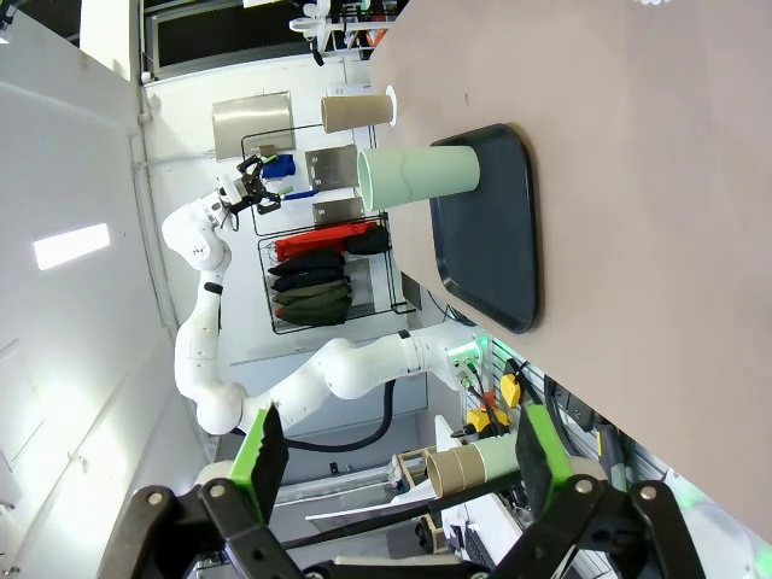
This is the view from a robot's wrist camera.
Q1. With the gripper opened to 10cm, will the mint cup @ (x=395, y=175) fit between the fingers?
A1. Yes.

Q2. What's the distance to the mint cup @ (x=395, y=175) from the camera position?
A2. Approximately 54.2cm.

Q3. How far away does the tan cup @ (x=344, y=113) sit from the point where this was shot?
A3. Approximately 89.6cm.

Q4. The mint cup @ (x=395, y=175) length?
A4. Approximately 17.1cm.

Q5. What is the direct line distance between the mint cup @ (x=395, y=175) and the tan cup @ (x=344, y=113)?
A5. Approximately 44.9cm.

